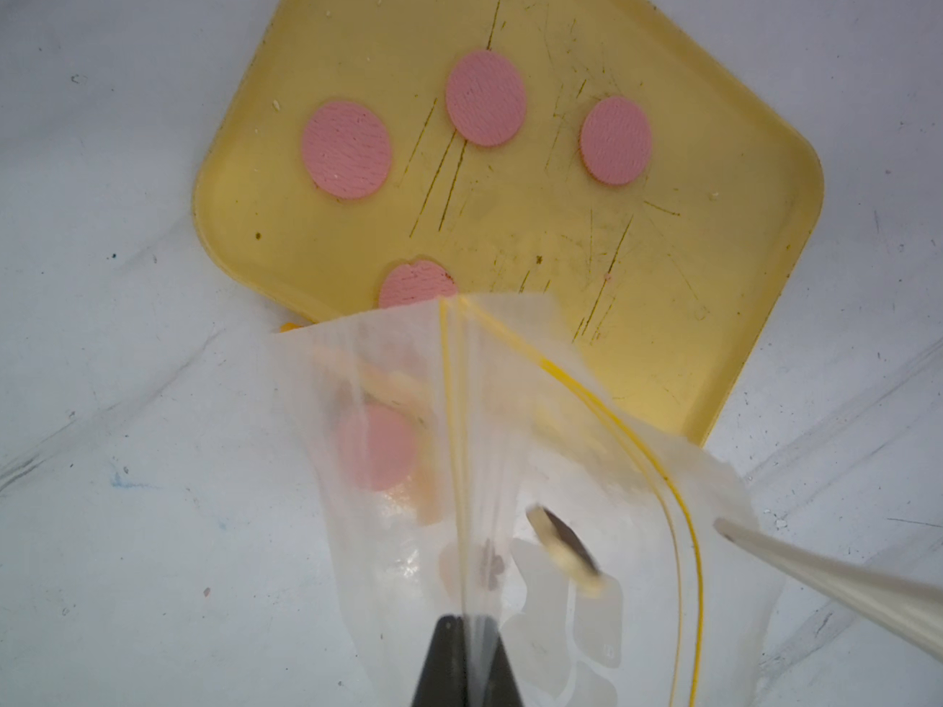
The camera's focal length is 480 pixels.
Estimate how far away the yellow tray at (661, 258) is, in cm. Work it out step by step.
Real size ≈ 31.2 cm
Edge pixels: (262, 40), (781, 289)
Apparent size = √((781 − 262)² + (289 − 40)²) = 576 px
Depth = focal length × real size ÷ apparent size = 480 × 31.2 ÷ 576 = 26.0 cm
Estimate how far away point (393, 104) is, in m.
0.24
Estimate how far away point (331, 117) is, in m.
0.23
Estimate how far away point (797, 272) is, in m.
0.31
